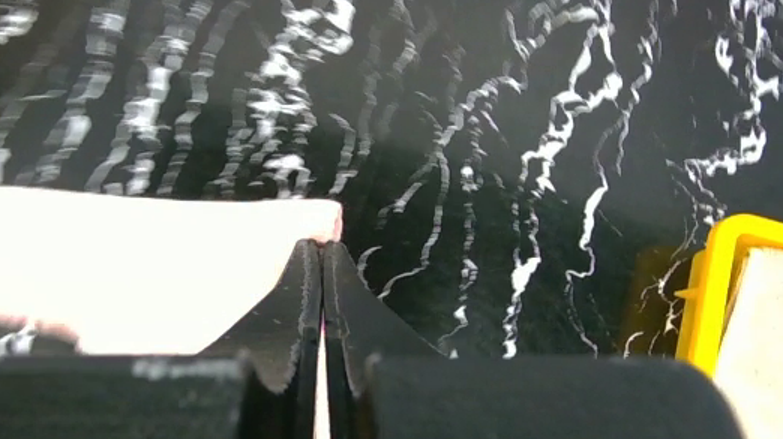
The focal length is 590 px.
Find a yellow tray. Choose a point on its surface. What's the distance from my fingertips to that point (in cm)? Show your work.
Where the fingertips would meet: at (321, 256), depth ≈ 14.9 cm
Yellow tray: at (717, 264), depth ≈ 34.9 cm
Ahead = object depth - fingertip depth = 34.9 - 14.9 = 20.0 cm
Right of the fingertips ≈ 23.6 cm
Down from the fingertips ≈ 3.1 cm
Distance = √(ahead² + right² + down²) = √(20.0² + 23.6² + 3.1²) = 31.1 cm
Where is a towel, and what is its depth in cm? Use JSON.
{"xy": [761, 352], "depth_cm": 33.7}
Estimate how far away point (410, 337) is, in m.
0.087
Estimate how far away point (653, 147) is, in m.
0.433
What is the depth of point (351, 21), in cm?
48.6
